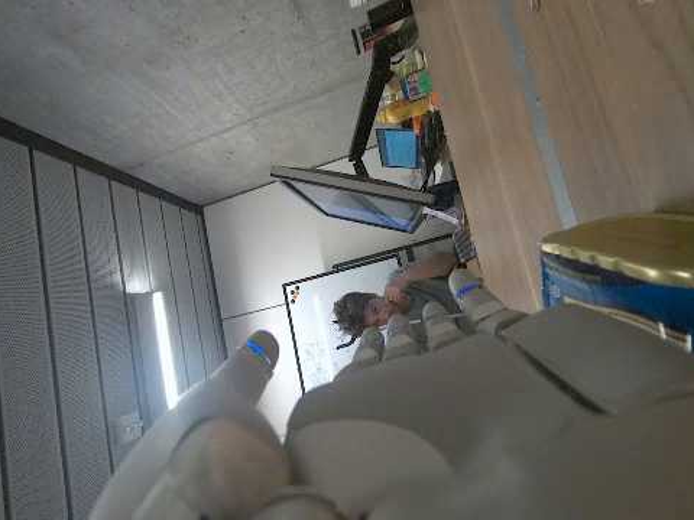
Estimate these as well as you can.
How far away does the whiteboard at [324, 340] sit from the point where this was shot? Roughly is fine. 81 in
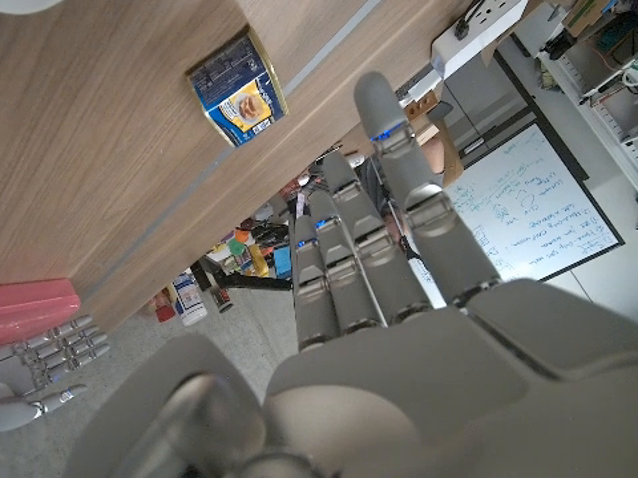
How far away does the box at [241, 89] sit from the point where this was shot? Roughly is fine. 12 in
